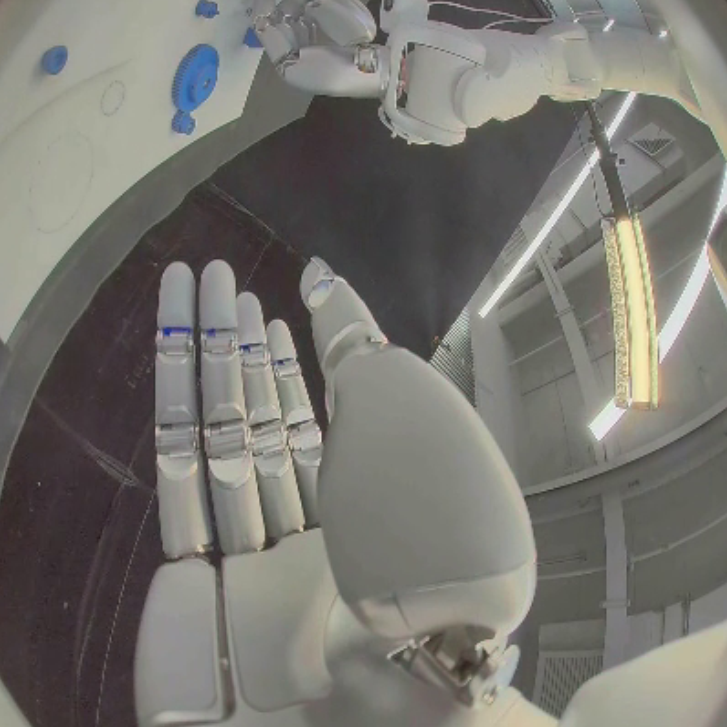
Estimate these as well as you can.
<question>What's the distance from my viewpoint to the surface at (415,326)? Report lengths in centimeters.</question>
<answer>Approximately 131.9 cm</answer>
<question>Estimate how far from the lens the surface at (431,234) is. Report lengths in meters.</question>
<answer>Approximately 1.099 m</answer>
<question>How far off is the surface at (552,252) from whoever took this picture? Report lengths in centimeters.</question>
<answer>Approximately 262.7 cm</answer>
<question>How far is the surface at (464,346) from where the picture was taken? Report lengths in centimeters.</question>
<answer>Approximately 191.9 cm</answer>
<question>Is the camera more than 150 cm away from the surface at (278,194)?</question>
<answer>No</answer>
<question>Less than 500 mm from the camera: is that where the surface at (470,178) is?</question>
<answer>No</answer>
